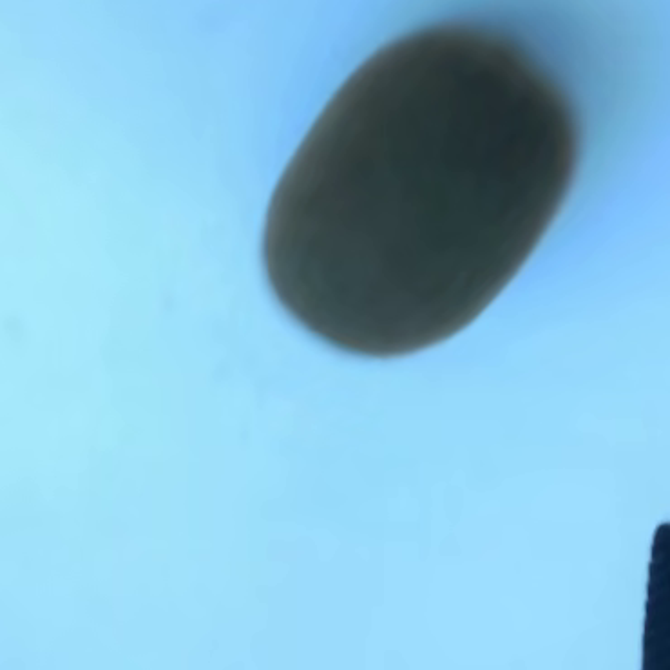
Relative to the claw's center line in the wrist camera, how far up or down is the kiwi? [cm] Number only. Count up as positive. 1.3
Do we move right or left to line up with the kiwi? right
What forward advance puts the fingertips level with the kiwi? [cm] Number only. 11.1
